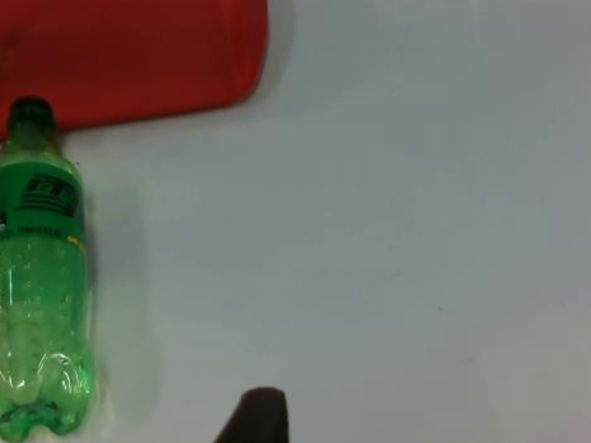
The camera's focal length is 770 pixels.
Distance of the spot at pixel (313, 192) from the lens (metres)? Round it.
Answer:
0.53 m.
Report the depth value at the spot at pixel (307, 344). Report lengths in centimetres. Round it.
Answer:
45 cm.
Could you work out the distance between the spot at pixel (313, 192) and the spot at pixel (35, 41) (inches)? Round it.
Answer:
11 in.
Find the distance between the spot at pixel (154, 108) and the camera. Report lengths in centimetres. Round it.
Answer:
58 cm.
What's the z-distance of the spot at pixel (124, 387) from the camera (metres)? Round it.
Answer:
0.44 m.
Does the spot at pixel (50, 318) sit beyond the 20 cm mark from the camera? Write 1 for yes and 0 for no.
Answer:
1
